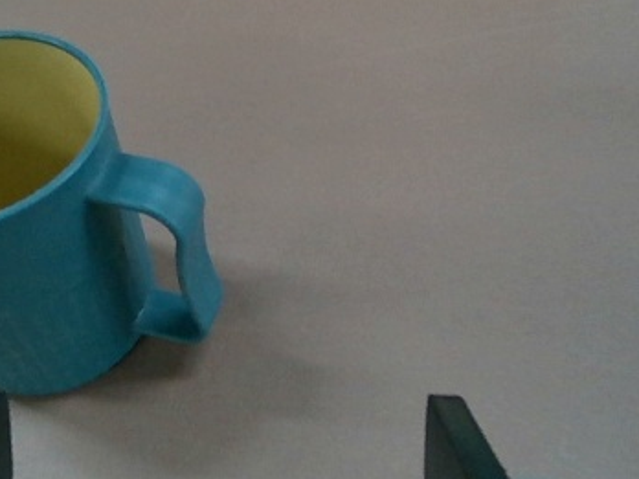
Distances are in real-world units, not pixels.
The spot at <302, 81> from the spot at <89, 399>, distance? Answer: The real-world distance between the spot at <302, 81> and the spot at <89, 399> is approximately 7 inches.
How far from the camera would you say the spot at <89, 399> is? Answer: From where the picture was taken, the spot at <89, 399> is about 10 inches away.
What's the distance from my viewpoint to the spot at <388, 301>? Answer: Along the camera's viewing axis, the spot at <388, 301> is 11 inches out.
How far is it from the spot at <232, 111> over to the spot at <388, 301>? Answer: A string stretched from the spot at <232, 111> to the spot at <388, 301> would measure 5 inches.
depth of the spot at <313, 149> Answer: From the lens, the spot at <313, 149> is about 12 inches away.
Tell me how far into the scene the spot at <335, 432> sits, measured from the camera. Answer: The distance between the lens and the spot at <335, 432> is 9 inches.
